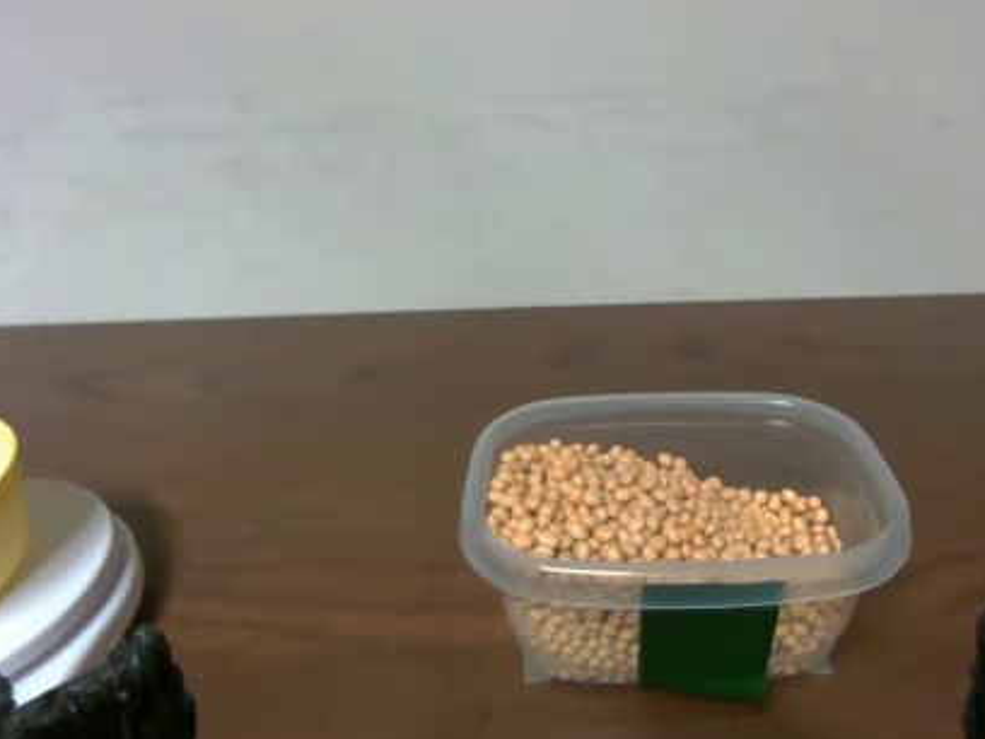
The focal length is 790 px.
Which half, top or bottom, does the white scale at <47, 629> occupy after the frame is given a three-quarter turn clockwise?
bottom
Which image direction, left or right, takes a centred tool away from the white scale at <47, 629>?
right
